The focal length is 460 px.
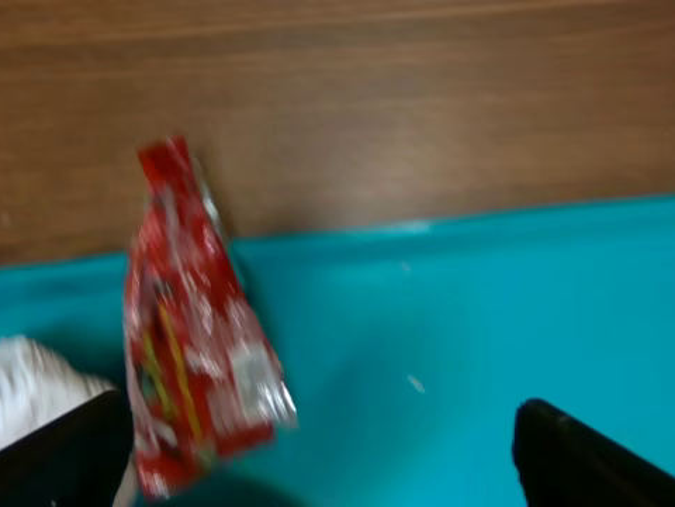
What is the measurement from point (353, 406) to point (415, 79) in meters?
0.16

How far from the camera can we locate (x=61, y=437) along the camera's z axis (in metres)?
0.07

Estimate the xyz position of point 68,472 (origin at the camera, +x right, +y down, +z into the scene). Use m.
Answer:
(-0.043, 0.035, 0.071)

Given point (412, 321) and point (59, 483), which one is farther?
point (412, 321)

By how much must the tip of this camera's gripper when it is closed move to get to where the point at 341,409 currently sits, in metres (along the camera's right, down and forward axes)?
(0.005, 0.039, 0.119)

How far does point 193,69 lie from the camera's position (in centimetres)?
21.0

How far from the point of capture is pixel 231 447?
19.3cm

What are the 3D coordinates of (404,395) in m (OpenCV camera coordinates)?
(0.031, 0.067, 0.217)

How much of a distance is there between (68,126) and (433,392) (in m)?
0.21

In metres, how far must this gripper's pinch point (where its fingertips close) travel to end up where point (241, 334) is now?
0.11

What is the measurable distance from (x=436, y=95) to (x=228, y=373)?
0.527 ft

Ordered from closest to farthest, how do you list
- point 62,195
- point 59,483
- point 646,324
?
point 59,483
point 62,195
point 646,324

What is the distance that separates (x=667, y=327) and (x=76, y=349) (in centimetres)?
28.4

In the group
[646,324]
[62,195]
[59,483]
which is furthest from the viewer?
[646,324]

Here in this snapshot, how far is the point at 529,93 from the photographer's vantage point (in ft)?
0.73

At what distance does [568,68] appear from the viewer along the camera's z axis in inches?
8.86

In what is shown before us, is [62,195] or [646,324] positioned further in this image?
[646,324]

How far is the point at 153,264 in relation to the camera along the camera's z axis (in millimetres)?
177

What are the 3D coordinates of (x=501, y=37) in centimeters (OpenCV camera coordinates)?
(7.9, -10.4, 22.2)

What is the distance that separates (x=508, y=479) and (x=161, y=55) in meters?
0.26

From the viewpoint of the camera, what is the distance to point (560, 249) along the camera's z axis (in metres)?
0.22

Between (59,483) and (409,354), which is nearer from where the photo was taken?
(59,483)

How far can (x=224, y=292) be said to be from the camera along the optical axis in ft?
0.63

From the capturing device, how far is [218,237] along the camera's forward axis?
0.616 ft

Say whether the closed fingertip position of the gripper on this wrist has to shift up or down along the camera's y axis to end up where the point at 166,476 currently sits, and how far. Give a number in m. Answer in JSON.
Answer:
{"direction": "down", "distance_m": 0.053}

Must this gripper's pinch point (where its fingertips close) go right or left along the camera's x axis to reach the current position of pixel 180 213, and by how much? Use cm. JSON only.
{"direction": "left", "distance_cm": 5.7}

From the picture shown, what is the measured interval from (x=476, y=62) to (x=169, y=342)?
7.48 inches
